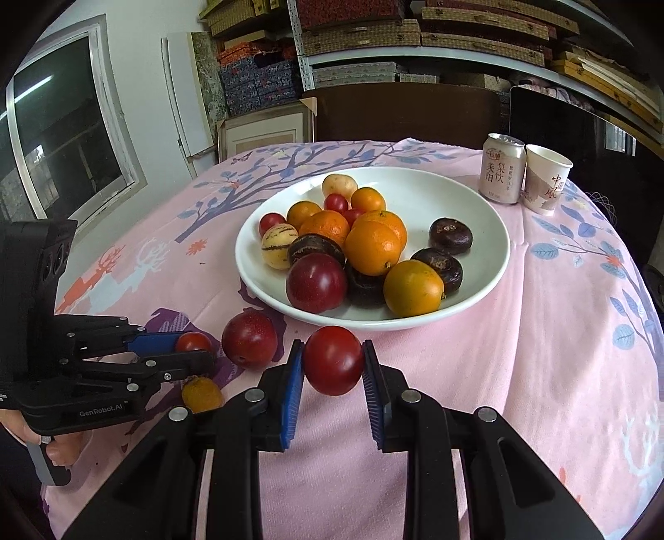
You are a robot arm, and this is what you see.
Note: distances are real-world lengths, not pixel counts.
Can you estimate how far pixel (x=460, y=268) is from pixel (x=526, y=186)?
0.229 metres

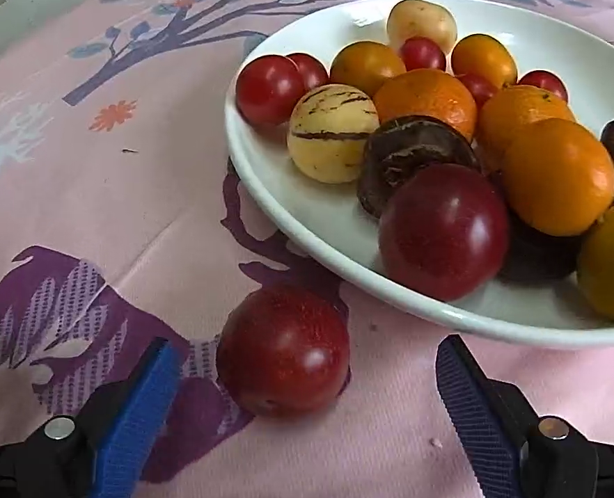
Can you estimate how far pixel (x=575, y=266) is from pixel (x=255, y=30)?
0.274 metres

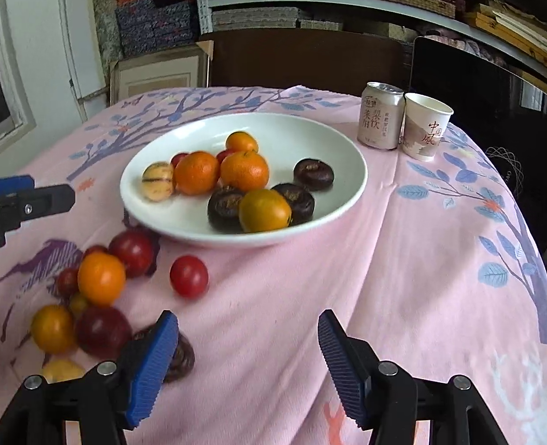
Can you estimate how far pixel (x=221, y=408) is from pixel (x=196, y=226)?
0.153 metres

